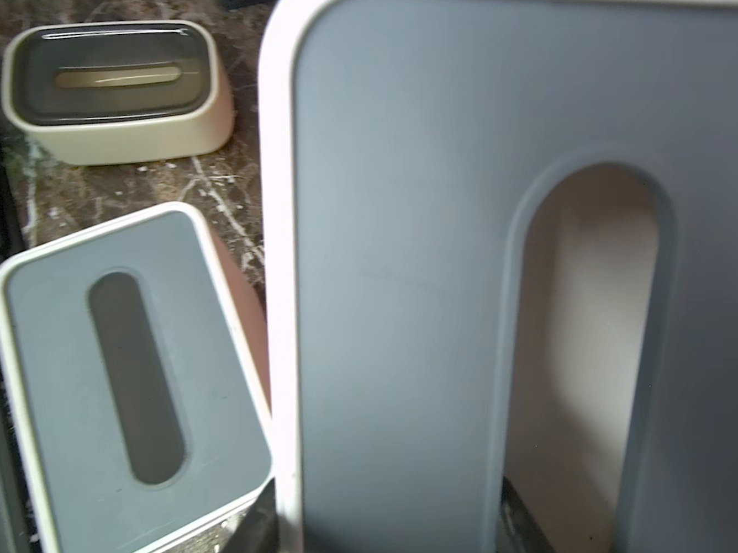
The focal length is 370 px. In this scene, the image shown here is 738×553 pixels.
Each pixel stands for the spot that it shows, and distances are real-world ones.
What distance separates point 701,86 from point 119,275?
0.269 m

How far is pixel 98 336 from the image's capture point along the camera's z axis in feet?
0.725

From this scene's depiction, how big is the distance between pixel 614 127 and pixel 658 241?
23mm

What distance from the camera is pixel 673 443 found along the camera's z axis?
0.246ft

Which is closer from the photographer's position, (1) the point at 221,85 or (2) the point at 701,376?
(2) the point at 701,376

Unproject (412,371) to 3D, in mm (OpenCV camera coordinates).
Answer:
(9, 17, 71)

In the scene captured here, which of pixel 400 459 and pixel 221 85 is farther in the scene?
pixel 221 85

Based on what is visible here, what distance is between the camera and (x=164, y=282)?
0.761 feet

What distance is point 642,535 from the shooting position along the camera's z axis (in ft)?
0.259

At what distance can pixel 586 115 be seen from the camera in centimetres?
6.1

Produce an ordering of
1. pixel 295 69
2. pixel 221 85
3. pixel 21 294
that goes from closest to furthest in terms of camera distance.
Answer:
pixel 295 69
pixel 21 294
pixel 221 85

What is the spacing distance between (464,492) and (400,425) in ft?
0.065

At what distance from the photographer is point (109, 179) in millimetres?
433

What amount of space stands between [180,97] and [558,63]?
1.383ft

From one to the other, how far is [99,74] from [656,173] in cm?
49.1

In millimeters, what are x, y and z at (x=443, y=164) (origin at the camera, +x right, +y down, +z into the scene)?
(13, -18, 64)

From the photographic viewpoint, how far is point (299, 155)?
64mm

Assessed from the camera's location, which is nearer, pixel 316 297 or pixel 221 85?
pixel 316 297

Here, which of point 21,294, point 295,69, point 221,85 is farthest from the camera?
point 221,85

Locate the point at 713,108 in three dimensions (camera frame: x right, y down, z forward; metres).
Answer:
(0.058, -0.026, 0.061)

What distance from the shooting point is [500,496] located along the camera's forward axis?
0.076 m

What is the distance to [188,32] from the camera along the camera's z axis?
405 millimetres

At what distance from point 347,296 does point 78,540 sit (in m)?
0.232
